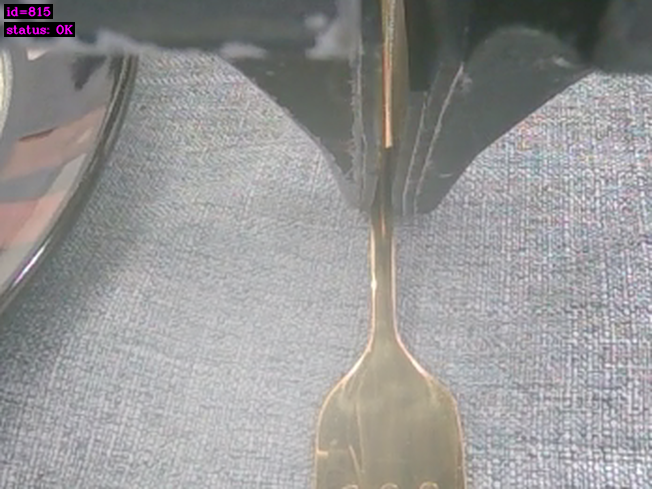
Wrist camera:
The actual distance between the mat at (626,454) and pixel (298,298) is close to 6.3 centimetres.
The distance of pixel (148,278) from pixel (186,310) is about 1.2 centimetres.
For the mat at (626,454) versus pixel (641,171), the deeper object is pixel (641,171).
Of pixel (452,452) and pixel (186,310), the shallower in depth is pixel (452,452).
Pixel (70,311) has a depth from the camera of 14.2 centimetres.
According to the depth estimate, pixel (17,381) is 13.4 centimetres from the camera.
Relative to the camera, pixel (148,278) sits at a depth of 14.5 centimetres.
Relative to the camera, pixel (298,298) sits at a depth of 13.9 centimetres.
